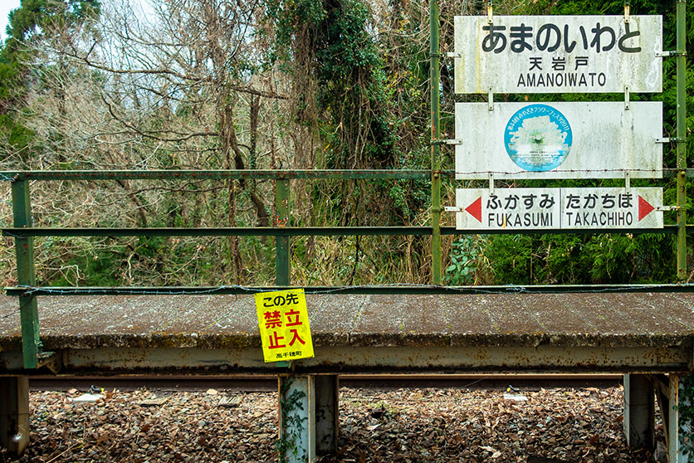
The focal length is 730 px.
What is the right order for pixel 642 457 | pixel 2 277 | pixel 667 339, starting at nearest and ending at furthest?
pixel 667 339, pixel 642 457, pixel 2 277

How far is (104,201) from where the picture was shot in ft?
38.1

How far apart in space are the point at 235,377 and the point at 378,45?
657 cm

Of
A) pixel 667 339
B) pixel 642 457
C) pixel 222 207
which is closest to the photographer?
pixel 667 339

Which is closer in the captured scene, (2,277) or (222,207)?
(2,277)

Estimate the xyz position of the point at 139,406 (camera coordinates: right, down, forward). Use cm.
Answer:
(-178, 151, 664)

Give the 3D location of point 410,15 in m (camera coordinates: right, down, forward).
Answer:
(1.04, -3.52, 11.69)

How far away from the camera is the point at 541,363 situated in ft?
13.1

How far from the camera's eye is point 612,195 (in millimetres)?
3922

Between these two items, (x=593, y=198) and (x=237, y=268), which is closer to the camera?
(x=593, y=198)

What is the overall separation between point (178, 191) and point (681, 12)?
9.03 metres

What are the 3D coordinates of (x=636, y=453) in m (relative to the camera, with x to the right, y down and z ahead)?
(2.06, 1.58, 5.06)

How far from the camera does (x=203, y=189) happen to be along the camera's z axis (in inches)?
447

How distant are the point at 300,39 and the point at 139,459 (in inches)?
270

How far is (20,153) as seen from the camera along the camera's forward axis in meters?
13.2

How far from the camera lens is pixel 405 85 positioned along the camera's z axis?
36.8 ft

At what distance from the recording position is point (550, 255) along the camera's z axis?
7.73 m

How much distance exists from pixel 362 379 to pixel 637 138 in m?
3.41

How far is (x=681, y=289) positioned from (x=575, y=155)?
0.93 meters

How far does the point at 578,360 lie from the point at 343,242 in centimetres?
585

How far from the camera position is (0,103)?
16.5 meters

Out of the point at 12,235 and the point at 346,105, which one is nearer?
the point at 12,235

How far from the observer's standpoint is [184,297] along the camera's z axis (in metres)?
5.73
